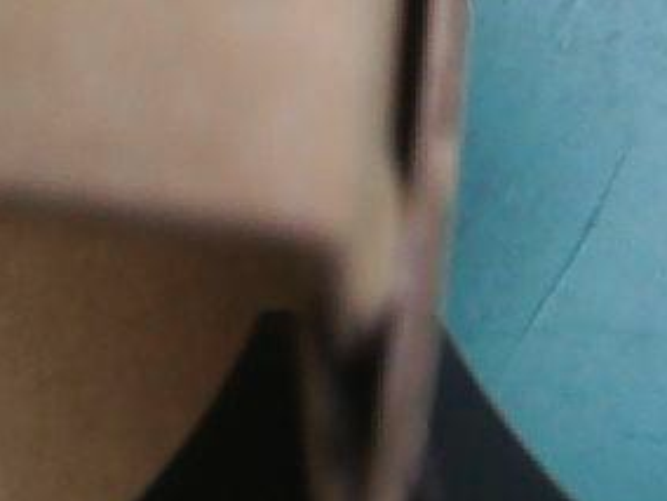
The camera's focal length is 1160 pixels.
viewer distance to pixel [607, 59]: 0.229 meters.
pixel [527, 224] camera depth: 0.237 meters.
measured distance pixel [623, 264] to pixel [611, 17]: 0.050 meters.
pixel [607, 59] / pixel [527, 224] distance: 0.037 meters.
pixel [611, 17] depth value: 0.227 meters.
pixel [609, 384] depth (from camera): 0.245 meters.
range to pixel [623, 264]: 0.239 meters.
